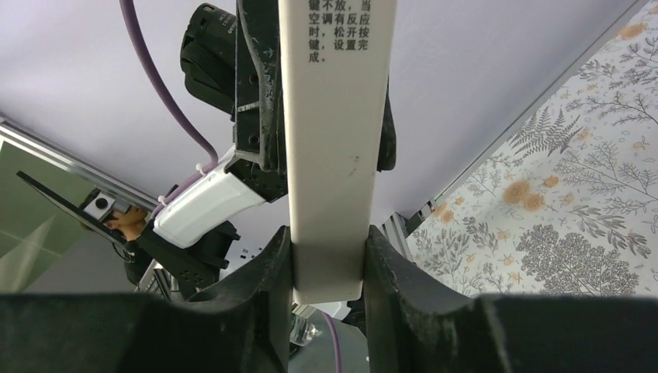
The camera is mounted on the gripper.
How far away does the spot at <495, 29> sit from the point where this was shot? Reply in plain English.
Close to 62.2 cm.
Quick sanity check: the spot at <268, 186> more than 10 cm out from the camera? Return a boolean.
True
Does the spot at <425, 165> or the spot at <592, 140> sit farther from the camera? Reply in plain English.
the spot at <425, 165>
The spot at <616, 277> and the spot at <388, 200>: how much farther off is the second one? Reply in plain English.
The spot at <388, 200> is farther by 44.3 cm.
